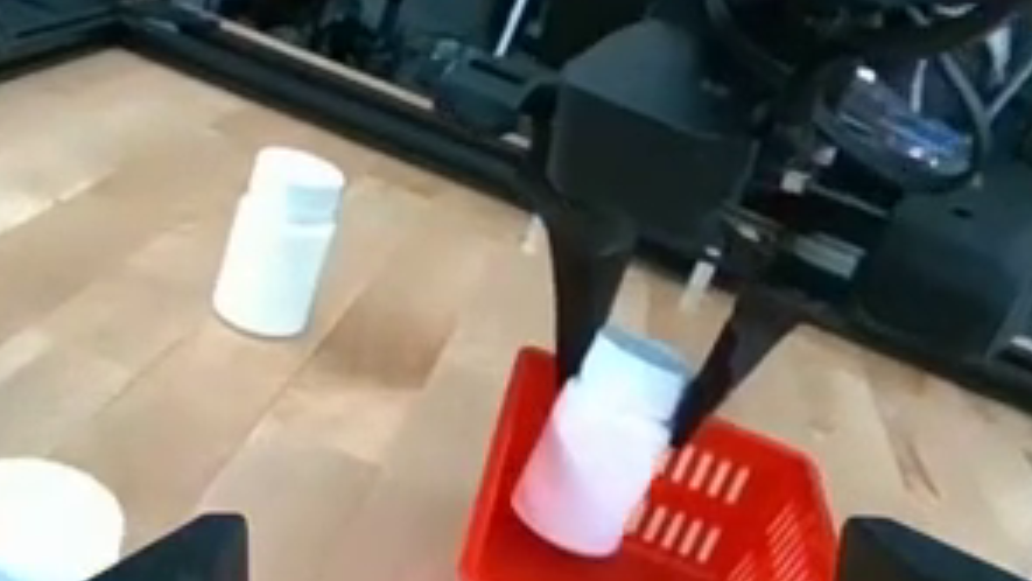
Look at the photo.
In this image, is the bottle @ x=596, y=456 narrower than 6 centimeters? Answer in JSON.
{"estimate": true}
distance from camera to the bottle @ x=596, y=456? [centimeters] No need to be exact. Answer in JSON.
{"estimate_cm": 38}
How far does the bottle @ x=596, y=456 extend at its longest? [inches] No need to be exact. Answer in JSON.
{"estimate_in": 3}
